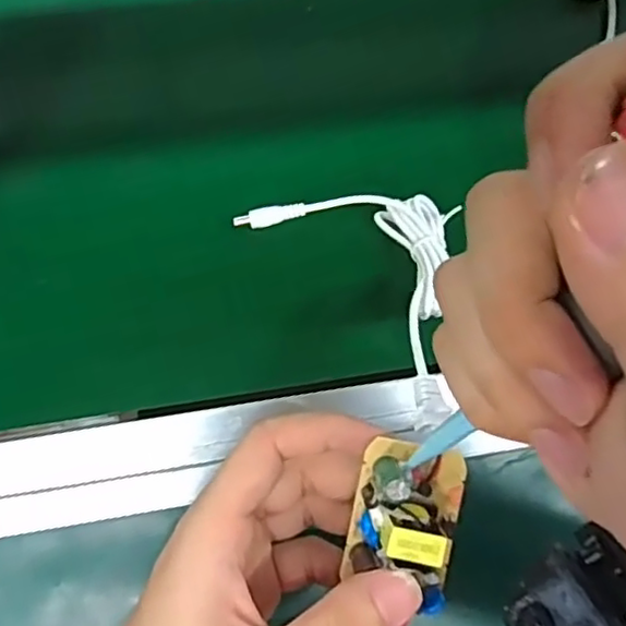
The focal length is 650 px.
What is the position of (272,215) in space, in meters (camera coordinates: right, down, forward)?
(-0.023, -0.053, 0.341)

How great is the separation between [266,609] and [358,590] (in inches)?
2.55

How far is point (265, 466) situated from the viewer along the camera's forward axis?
247mm

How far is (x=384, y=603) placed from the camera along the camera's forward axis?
0.234m

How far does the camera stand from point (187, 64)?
1.332ft

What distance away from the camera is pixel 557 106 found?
12.5 cm

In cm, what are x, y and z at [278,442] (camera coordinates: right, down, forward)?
(-1.4, 4.6, 25.0)

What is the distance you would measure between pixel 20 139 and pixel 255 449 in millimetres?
252

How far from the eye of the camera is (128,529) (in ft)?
0.975

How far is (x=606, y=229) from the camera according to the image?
10.8 centimetres

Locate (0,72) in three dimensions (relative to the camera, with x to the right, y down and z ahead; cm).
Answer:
(-19.0, -14.6, 35.9)

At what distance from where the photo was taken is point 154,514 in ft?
0.987

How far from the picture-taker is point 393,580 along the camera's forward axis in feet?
0.777

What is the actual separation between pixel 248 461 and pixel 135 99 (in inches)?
10.38

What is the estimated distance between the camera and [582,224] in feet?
0.356
